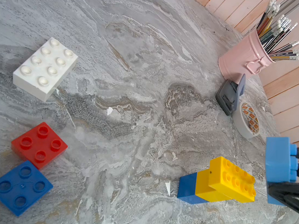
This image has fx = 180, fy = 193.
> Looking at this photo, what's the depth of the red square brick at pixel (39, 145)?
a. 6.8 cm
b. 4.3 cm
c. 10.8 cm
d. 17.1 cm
d
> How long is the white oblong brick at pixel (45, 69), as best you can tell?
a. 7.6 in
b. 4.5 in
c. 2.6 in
c
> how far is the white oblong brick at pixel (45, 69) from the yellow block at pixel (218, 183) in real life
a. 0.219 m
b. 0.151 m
a
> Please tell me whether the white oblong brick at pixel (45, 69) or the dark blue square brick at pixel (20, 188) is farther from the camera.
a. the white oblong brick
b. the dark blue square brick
a
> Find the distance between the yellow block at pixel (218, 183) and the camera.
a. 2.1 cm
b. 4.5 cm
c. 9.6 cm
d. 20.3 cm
d
